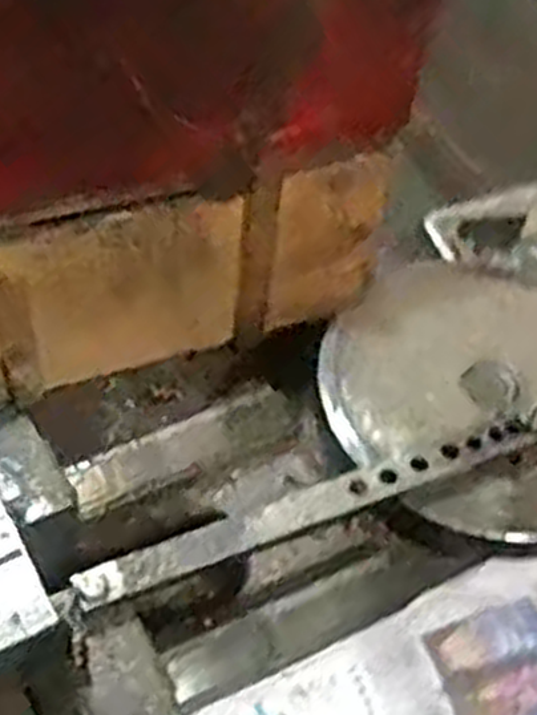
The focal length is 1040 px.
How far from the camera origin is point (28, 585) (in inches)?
17.46

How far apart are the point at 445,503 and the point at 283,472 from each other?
9.9 centimetres

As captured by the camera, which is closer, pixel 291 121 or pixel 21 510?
pixel 21 510

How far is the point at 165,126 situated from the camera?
611mm

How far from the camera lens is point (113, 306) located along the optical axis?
27.46 inches

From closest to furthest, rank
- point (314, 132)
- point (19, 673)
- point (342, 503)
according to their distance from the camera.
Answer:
point (19, 673) < point (342, 503) < point (314, 132)

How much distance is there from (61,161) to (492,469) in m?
0.296

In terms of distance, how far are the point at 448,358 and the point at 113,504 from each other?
0.211 metres

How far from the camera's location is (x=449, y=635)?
24.29 inches

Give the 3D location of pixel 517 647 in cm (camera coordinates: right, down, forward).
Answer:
(14.6, 17.2, 62.5)

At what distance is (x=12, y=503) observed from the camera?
530 millimetres

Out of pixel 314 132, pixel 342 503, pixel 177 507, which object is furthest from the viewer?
pixel 314 132

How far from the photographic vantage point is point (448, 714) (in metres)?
0.606

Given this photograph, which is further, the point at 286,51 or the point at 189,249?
the point at 189,249

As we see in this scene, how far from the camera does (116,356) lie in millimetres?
736

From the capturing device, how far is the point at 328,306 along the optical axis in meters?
0.799

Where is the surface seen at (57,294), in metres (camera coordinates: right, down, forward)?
(-0.138, -0.041, 0.674)

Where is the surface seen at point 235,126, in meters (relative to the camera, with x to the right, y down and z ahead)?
(-0.020, -0.136, 0.623)

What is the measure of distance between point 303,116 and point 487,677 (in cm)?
34.9

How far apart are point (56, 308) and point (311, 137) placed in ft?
0.650

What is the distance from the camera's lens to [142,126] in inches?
23.80

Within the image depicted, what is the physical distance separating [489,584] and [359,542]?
136 millimetres

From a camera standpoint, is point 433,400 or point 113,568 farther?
point 433,400
